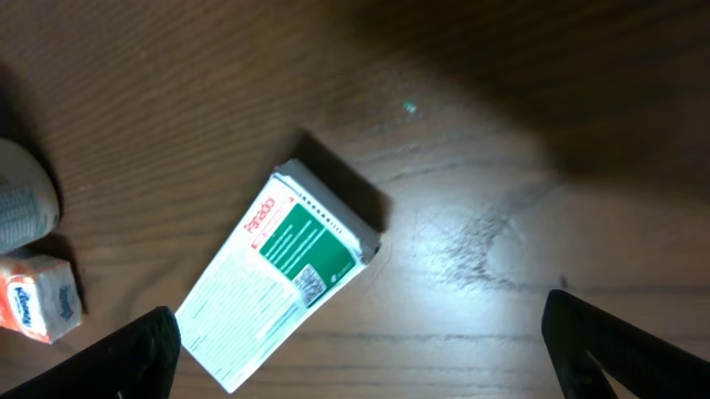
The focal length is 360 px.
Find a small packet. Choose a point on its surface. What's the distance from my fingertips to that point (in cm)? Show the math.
Where the fingertips would meet: at (351, 330), depth ≈ 9.5 cm
Small packet: at (40, 304), depth ≈ 22.1 cm
Forward = object depth - fingertip depth = 22.1 - 9.5 = 12.6 cm
Right of the fingertips ≈ -19.3 cm
Down from the fingertips ≈ 3.1 cm
Distance = √(forward² + right² + down²) = √(12.6² + (-19.3)² + 3.1²) = 23.3 cm
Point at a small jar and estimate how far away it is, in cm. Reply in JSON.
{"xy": [28, 195], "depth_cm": 20.2}
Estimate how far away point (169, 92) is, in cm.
16.8
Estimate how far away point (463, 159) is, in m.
0.14
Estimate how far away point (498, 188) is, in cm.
13.6
